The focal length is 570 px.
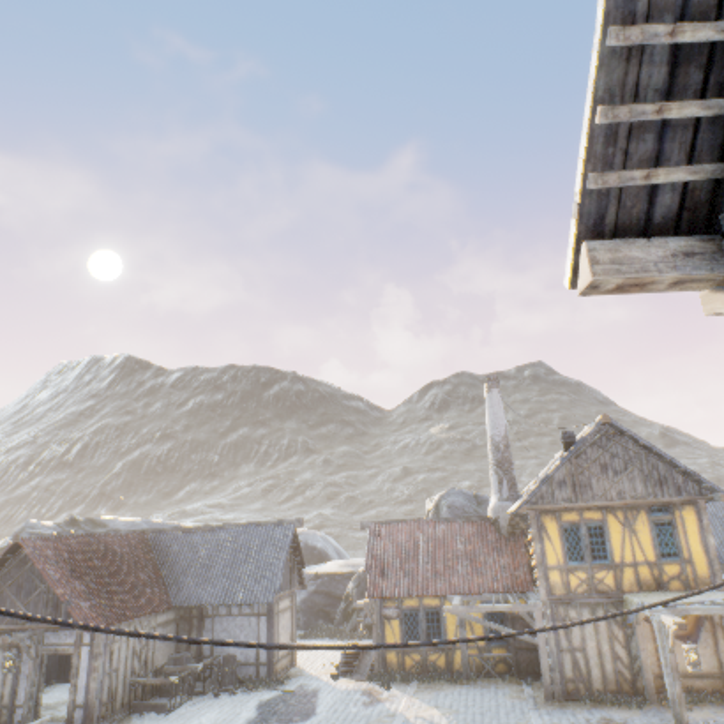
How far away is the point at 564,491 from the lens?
20.2 metres

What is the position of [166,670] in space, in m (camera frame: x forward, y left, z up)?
(22.12, 7.22, -11.38)

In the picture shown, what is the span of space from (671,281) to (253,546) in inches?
985

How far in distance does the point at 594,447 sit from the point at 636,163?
19076mm

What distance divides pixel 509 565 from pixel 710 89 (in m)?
23.1

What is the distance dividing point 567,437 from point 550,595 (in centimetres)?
597

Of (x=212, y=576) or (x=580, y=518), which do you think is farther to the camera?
(x=212, y=576)

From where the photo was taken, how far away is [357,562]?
44.3 meters

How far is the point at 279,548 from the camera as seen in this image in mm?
25384

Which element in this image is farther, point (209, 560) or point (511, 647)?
point (209, 560)

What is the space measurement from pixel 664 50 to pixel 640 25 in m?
0.21

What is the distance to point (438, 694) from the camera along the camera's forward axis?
2042 centimetres

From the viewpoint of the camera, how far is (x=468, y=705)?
62.6 ft

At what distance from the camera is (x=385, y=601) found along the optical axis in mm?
23263

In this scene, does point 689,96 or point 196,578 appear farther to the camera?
point 196,578

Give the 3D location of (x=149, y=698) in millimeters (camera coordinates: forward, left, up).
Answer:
(22247, 7887, -12452)

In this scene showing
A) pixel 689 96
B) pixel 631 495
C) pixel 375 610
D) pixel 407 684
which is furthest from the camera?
pixel 375 610

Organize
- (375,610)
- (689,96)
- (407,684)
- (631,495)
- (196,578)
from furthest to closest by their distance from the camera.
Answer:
(196,578), (375,610), (407,684), (631,495), (689,96)

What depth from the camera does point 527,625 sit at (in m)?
21.8

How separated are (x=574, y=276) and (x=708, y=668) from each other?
20.6 metres

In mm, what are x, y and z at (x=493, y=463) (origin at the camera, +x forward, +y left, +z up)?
(25875, -6027, -4526)

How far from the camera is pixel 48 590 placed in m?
20.3

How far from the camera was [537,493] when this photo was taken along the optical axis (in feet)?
66.8
